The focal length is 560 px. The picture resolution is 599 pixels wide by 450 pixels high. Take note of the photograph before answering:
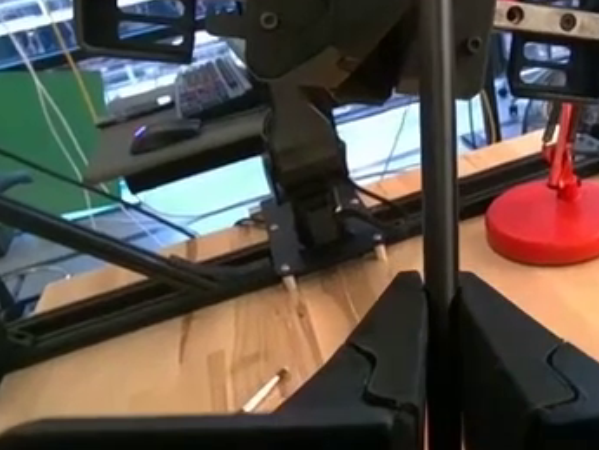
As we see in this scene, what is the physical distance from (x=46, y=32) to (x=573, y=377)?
3512 millimetres

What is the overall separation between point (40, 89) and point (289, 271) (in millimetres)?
2686

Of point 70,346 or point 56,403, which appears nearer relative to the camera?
point 56,403

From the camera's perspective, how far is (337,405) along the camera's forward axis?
6.0cm

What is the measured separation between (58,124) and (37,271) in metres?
0.712

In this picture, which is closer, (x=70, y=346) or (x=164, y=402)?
(x=164, y=402)

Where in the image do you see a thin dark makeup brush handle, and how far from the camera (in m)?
(434,129), 0.100 m

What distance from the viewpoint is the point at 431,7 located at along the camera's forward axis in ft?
0.333

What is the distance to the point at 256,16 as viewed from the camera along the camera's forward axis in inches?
6.52

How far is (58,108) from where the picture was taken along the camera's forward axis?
2918 mm

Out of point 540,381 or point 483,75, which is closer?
point 540,381

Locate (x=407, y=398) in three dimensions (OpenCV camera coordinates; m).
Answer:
(0.012, 0.019, 0.061)

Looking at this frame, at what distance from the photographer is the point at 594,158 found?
0.656 meters

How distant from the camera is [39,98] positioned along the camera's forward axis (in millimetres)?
2932

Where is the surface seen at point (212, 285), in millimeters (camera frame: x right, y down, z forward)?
(-91, 65, 639)

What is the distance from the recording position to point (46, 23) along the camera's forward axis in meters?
3.121

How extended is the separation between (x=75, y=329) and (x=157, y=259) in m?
0.113

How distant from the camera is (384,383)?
6.4 centimetres
